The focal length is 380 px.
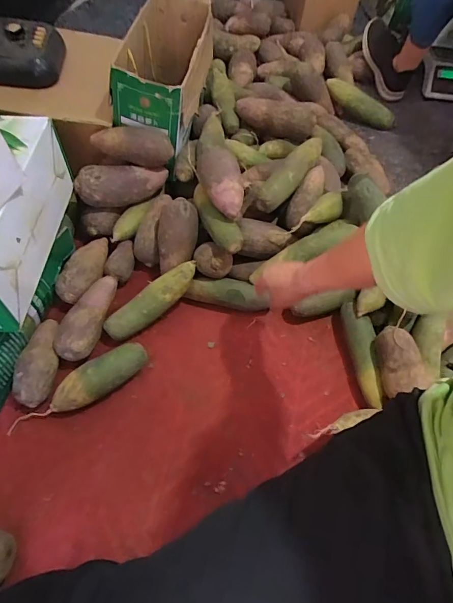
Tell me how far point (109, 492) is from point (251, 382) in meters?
0.29

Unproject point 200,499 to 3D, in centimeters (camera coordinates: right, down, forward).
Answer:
(-4.1, 31.2, 59.5)

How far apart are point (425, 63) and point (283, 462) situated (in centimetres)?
122.8

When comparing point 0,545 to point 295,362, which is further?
point 295,362

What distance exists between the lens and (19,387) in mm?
615

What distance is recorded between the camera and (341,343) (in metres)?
0.70

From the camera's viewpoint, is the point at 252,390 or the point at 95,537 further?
the point at 252,390

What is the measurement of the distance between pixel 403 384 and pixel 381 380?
0.110 feet

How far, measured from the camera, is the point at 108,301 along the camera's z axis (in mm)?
699

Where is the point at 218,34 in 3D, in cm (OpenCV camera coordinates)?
(-2.6, -81.2, 114.8)

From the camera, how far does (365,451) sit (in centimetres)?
33.9

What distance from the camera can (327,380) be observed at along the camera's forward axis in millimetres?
706

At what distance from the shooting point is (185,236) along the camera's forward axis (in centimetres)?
70.7

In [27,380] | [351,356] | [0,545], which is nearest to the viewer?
[0,545]

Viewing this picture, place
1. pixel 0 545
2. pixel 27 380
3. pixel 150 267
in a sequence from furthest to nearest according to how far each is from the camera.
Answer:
pixel 150 267 > pixel 27 380 > pixel 0 545

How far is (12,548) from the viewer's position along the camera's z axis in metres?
0.53

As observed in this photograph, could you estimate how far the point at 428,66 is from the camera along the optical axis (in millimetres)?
1162

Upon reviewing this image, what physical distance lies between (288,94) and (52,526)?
3.833ft

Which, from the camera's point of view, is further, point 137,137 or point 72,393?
point 137,137

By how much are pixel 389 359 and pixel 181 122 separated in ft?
2.02

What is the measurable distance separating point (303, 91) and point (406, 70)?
14.14 inches

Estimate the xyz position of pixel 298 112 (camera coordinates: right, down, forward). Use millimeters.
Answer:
(172, -455, 909)

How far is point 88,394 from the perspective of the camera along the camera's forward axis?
0.62m
